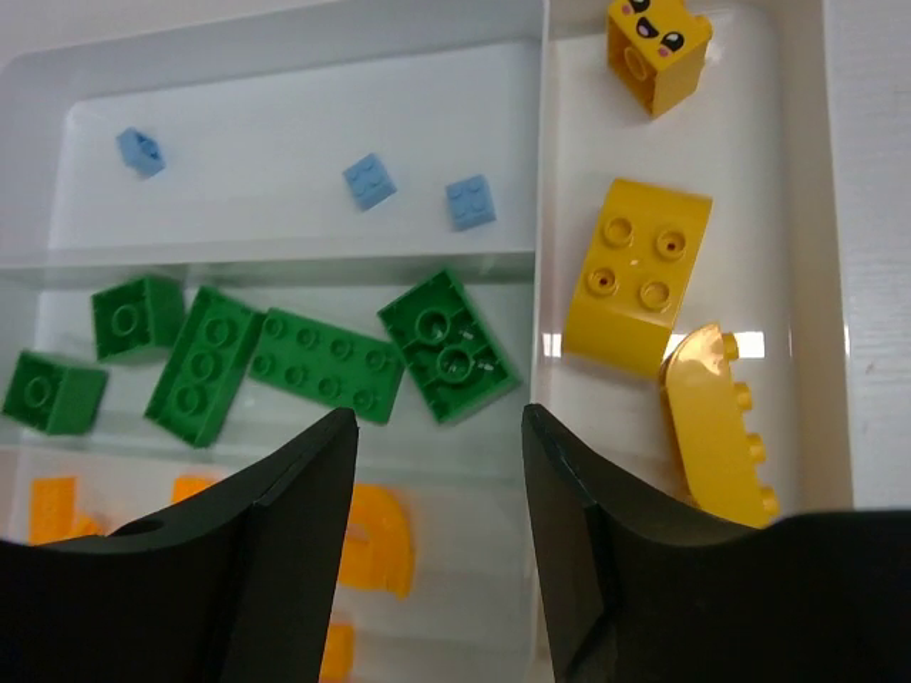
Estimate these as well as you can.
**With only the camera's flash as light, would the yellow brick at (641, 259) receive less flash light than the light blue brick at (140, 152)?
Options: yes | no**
no

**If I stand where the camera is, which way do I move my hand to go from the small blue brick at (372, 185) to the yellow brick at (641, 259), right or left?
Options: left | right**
right

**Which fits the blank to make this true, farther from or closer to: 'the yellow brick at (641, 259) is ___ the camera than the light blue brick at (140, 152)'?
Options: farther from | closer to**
closer to

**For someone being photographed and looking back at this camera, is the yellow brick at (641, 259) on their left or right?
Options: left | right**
left

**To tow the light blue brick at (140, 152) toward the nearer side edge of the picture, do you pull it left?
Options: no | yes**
yes

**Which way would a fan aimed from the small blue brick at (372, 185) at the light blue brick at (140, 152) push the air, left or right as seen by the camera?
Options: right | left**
left

